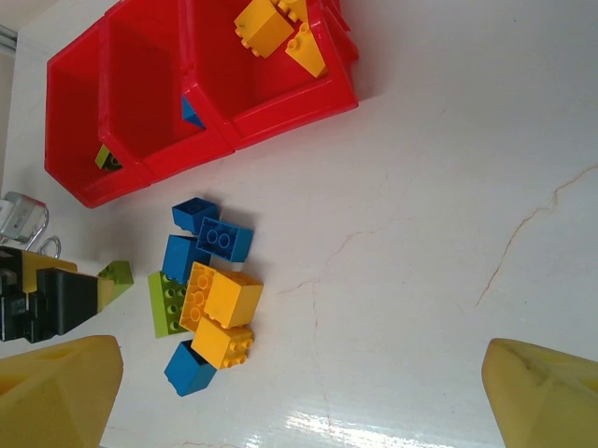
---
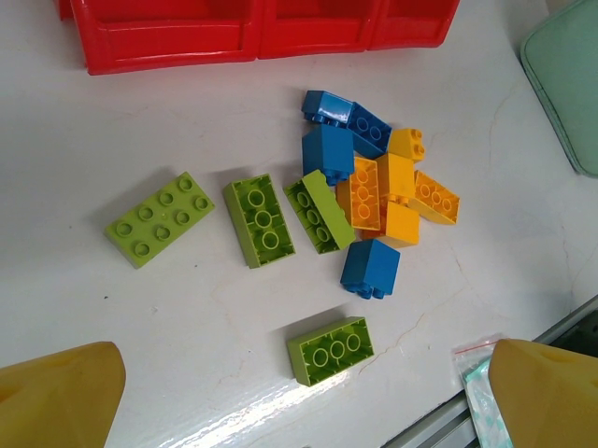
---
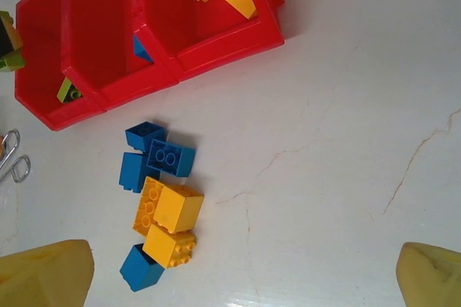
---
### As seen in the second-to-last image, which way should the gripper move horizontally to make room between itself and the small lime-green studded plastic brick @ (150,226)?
Right.

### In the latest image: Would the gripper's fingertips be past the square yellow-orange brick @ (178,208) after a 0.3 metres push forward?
Yes.

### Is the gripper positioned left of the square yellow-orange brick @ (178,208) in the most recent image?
No.

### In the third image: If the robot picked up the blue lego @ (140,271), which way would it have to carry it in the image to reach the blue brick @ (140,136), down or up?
Up.

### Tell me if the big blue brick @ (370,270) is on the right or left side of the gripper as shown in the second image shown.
Right.

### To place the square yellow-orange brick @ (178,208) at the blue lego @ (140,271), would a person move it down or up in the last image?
Down.

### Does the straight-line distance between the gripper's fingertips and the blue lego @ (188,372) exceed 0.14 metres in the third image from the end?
Yes.

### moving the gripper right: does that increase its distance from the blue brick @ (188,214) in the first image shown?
Yes.

